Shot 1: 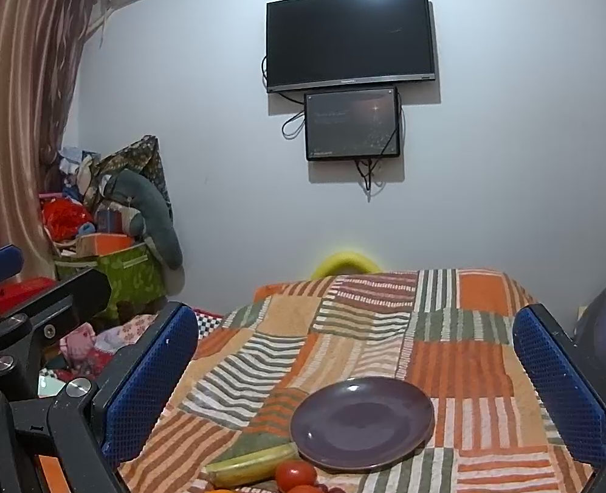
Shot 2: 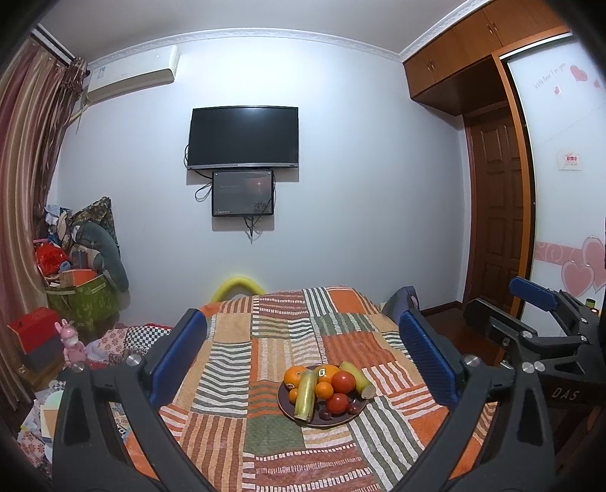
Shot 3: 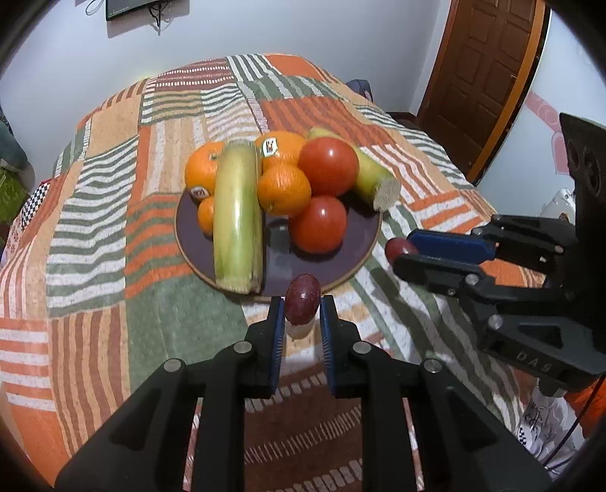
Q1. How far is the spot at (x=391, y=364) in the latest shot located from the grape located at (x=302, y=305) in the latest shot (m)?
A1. approx. 0.06 meters

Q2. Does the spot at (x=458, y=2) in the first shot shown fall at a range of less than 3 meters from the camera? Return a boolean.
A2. true

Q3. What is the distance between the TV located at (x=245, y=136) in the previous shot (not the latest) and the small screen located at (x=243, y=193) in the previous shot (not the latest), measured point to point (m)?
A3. approx. 0.38 meters

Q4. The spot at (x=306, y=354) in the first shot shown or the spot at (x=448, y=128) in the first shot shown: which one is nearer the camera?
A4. the spot at (x=306, y=354) in the first shot shown

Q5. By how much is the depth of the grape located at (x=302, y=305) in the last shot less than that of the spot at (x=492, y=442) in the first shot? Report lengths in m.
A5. 0.27 meters

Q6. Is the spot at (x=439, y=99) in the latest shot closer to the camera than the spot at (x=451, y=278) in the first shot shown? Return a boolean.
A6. false

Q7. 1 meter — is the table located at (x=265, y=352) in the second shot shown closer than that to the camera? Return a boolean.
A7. true

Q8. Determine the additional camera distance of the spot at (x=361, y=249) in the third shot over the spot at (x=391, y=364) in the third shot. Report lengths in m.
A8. approx. 0.12 meters

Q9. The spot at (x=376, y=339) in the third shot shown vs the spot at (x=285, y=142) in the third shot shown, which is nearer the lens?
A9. the spot at (x=376, y=339) in the third shot shown

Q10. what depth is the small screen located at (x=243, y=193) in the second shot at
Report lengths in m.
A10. approx. 1.40 meters

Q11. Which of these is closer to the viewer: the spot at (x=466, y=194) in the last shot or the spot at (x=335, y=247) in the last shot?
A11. the spot at (x=335, y=247) in the last shot

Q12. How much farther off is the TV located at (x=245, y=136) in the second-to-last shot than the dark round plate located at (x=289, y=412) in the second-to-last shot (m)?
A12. approx. 0.98 meters

